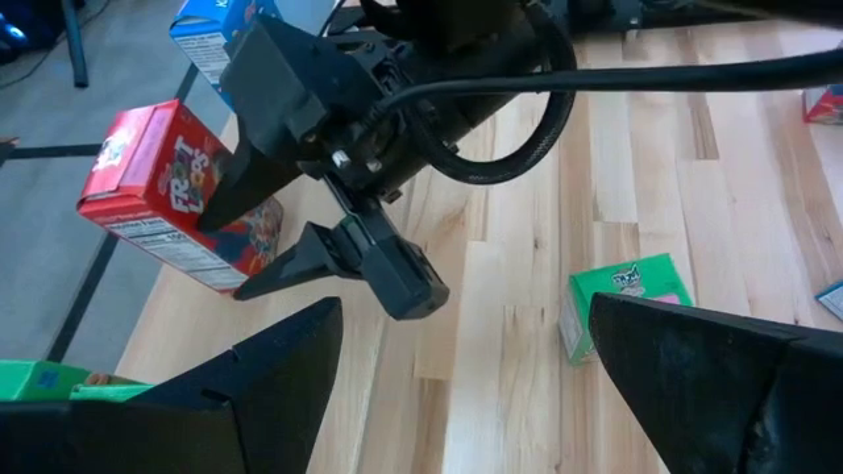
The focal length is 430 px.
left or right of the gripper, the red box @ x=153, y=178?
The red box @ x=153, y=178? left.
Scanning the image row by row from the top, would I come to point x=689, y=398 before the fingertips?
No.
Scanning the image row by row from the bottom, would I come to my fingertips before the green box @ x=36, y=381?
No.
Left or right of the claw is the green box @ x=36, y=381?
Left, I think.
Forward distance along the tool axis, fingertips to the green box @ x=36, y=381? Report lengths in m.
Roughly 0.053 m ahead of the tips.
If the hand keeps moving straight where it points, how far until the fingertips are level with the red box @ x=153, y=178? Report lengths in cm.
About 12.4 cm, forward only.
